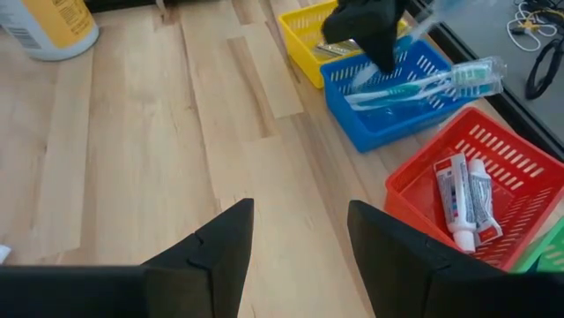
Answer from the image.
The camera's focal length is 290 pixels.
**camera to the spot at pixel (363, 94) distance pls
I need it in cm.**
about 35.4 cm

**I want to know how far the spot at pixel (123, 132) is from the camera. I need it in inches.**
about 14.0 in

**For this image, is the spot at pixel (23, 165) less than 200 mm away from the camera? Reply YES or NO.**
NO

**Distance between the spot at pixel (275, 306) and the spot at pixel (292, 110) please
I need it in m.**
about 0.231 m

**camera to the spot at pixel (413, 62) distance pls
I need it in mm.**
about 382 mm

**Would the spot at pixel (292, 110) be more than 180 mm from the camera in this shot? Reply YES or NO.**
YES

